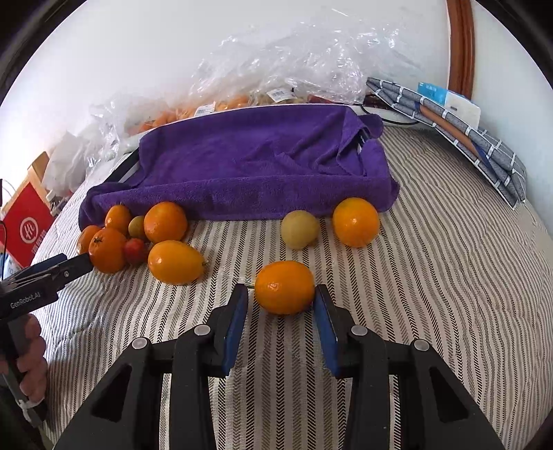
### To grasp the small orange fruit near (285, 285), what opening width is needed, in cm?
3 cm, roughly.

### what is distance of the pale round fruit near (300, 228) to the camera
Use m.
Close to 0.14 m.

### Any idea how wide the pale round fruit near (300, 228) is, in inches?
Best guess: 1 in.

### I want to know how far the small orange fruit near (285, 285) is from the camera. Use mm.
It's about 103 mm away.

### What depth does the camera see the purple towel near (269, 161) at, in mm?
Roughly 221 mm.

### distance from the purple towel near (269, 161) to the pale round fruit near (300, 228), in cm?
About 11 cm, straight-line.

